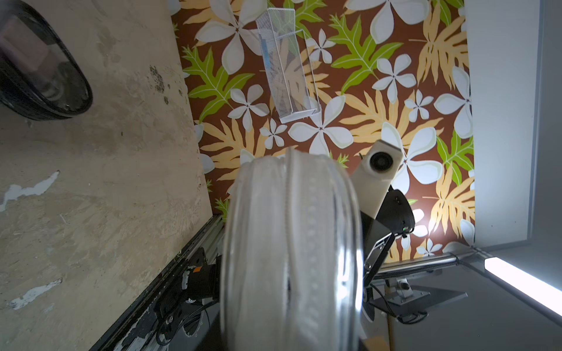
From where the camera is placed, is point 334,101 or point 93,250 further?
point 334,101

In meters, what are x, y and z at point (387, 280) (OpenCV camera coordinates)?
(0.395, 0.367, 0.719)

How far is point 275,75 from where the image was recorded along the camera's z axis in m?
0.602

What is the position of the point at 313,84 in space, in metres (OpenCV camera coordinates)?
(0.114, -0.283, 0.668)

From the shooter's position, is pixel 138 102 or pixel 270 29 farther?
pixel 270 29

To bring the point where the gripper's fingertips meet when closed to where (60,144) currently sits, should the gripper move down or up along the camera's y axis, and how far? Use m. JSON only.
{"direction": "up", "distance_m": 0.083}

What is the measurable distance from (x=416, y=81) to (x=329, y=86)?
0.963ft

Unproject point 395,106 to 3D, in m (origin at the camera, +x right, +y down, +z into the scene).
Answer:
(0.399, -0.214, 0.673)

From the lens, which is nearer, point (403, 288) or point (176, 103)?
point (176, 103)

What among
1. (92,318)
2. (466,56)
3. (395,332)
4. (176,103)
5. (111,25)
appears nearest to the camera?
(395,332)

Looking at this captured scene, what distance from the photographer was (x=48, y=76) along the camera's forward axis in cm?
20.7

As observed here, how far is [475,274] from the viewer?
2.227 feet

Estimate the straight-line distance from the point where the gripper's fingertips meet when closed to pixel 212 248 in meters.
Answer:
0.563

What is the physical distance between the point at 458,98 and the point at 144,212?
961 millimetres

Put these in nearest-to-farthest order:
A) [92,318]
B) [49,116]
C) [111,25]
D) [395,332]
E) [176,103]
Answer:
[395,332]
[49,116]
[92,318]
[111,25]
[176,103]

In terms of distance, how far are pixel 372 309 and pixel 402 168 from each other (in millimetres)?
443

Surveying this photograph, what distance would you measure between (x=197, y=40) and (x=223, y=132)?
0.297 m

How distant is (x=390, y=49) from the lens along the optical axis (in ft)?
2.152

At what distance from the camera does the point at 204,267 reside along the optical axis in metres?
0.446

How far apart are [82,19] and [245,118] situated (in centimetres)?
43.8

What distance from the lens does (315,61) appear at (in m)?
0.661

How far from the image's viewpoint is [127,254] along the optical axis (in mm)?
305

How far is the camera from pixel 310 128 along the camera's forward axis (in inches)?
26.98

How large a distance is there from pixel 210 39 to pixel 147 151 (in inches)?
18.67

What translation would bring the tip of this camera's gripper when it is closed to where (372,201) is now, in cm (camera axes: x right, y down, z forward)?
(10.2, -2.2, 12.0)

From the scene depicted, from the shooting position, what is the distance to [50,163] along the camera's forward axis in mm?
223

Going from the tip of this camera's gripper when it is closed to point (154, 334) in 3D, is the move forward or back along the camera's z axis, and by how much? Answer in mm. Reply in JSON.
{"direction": "back", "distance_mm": 23}
